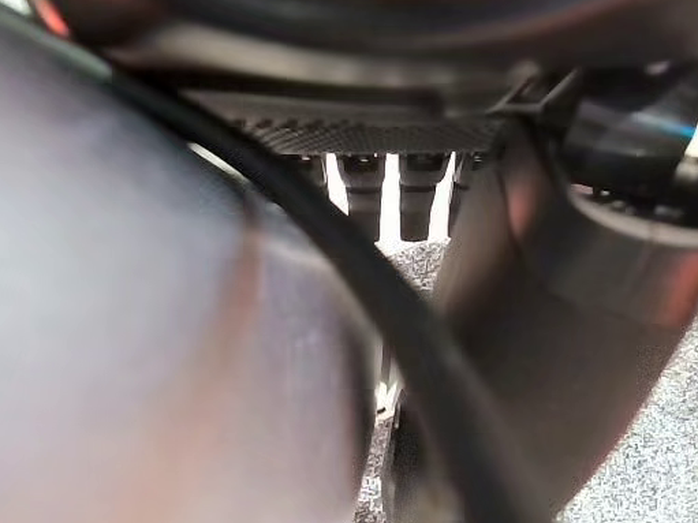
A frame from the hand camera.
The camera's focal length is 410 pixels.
the spot at (268,325) camera distance:
6.7 centimetres
farther item, the spot at (243,414) vs the spot at (471,471):
the spot at (243,414)
the spot at (353,343) compared to the spot at (81,115), nearer:
the spot at (81,115)
the spot at (189,141) depth (from camera):
6.5 centimetres
the spot at (351,452) depth from viewpoint:
8.3 centimetres
